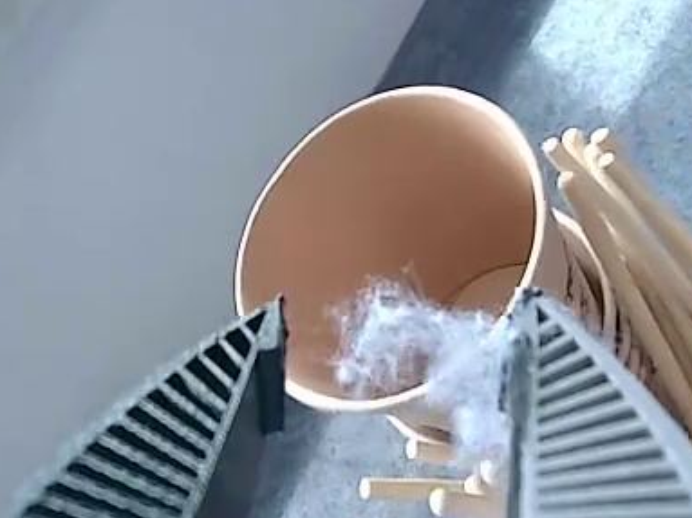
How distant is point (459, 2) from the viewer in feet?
1.807

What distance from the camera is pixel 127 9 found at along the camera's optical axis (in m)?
0.419

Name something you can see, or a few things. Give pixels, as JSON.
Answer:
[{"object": "paper cup", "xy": [394, 210]}]

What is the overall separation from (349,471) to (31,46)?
0.899 feet

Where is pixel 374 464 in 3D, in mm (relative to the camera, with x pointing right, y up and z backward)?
(15, -108, -441)

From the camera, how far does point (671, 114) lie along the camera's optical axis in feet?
1.409

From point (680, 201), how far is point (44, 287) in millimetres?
330

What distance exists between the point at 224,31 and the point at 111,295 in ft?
0.547

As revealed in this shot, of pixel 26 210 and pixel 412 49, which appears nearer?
pixel 26 210

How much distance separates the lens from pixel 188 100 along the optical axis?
1.524 feet

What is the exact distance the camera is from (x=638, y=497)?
9.0cm

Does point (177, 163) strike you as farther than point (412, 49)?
No

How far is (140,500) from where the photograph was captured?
94 mm

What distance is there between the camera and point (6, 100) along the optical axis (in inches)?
15.19

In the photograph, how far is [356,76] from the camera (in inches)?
21.78

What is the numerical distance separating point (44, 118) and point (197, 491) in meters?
0.351

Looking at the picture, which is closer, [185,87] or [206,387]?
[206,387]

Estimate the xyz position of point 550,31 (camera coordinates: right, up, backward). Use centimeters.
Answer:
(12.5, 13.9, -49.7)
